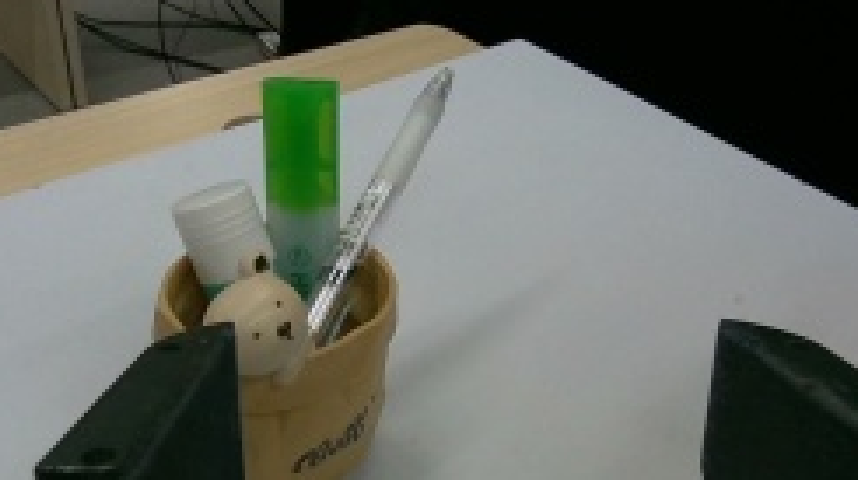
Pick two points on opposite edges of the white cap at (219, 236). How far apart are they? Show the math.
Actual span ≈ 2.4 cm
Endpoints: (186, 251), (260, 219)
Span in the image = √((260 − 186)² + (251 − 219)²) = 81 px
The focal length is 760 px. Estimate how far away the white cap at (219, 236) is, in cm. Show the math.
Distance from the camera = focal length × actual span ÷ span in the image = 760 × 2.4 ÷ 81 = 22.5 cm
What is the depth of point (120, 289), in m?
0.342
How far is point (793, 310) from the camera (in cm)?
40.0
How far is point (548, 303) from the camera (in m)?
0.378
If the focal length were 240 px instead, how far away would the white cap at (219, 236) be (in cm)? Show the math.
Distance from the camera = focal length × actual span ÷ span in the image = 240 × 2.4 ÷ 81 = 7.1 cm
